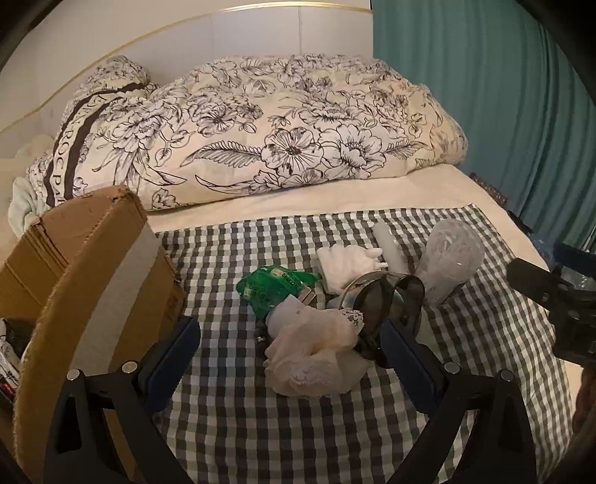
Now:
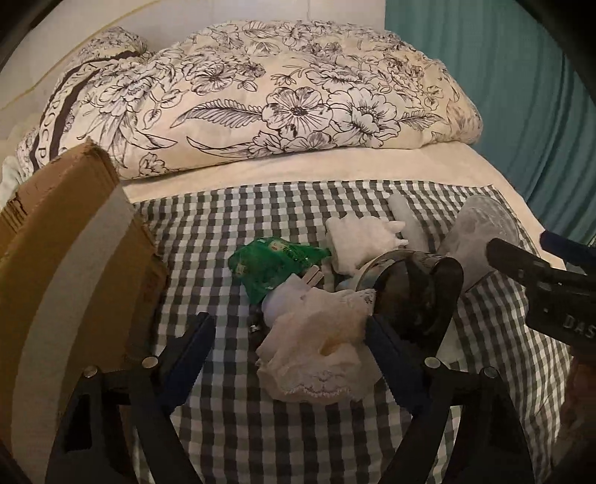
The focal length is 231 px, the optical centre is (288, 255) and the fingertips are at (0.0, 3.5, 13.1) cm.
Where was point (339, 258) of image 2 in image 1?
[328, 281]
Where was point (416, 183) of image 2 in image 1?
[398, 211]
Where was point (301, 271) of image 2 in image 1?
[297, 292]
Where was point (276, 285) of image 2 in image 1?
[277, 303]
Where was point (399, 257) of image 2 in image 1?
[375, 278]
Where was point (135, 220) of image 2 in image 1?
[160, 252]
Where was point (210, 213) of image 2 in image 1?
[219, 245]
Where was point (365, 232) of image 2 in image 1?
[349, 259]
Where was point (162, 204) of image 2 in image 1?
[175, 236]
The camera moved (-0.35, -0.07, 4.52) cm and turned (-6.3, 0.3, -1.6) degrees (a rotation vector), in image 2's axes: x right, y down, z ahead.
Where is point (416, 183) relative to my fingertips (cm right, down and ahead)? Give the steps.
In image 1: (398, 211)
Lens distortion: too large to triangulate
Depth by eye ~ 27.2 cm
Right of the camera ~ 17.6 cm
Down from the camera ~ -10.0 cm
Offset = (right, down, depth) - fingertips = (17.6, -10.0, 27.2) - (0.0, 3.5, 13.1) = (17.6, -13.5, 14.1) cm
Between the fingers? no
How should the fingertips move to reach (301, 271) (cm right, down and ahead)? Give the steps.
In image 1: (297, 292)
Lens distortion: small
With the camera's turn undone = (297, 292) rotated by (6.3, -0.3, 1.6) degrees = (295, 267)
Shift in x = 295 - 301 = -6 px, too small to triangulate
Depth by eye ~ 18.2 cm
Right of the camera = (x - centre x) * depth / focal length = (301 - 288) * 18.2 / 231 = 1.0 cm
Down from the camera = (y - centre y) * depth / focal length = (271 - 255) * 18.2 / 231 = 1.3 cm
Offset = (right, down, depth) - fingertips = (1.0, 1.3, 18.2) - (0.0, 3.5, 13.1) = (1.0, -2.2, 5.1) cm
Between the fingers? no
